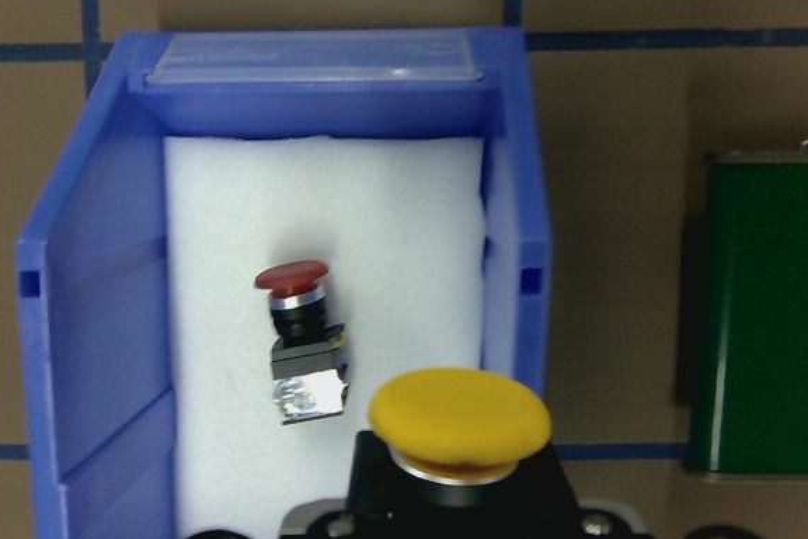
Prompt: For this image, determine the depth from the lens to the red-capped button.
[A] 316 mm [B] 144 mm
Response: [A] 316 mm

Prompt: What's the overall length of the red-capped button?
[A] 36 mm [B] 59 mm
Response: [A] 36 mm

